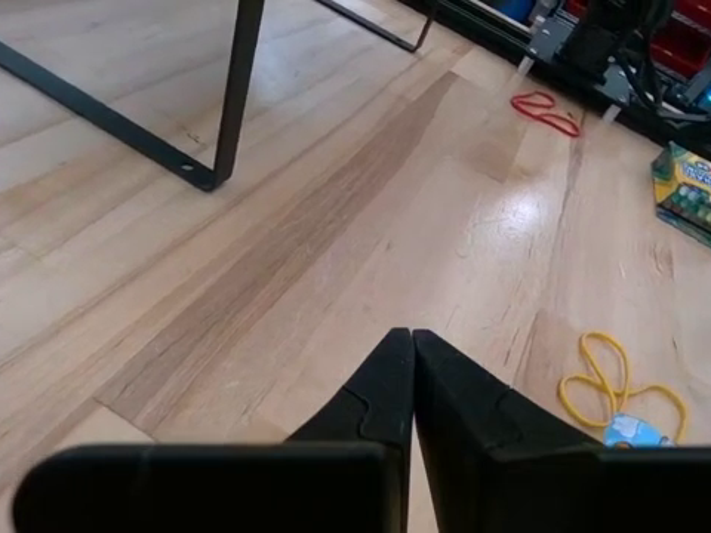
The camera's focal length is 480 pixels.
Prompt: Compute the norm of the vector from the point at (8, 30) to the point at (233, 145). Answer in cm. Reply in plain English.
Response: My estimate is 16.7 cm.

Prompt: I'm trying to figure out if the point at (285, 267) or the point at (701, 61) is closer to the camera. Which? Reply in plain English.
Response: The point at (285, 267) is closest.

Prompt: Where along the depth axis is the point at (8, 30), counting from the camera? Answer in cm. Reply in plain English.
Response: Roughly 27.5 cm.

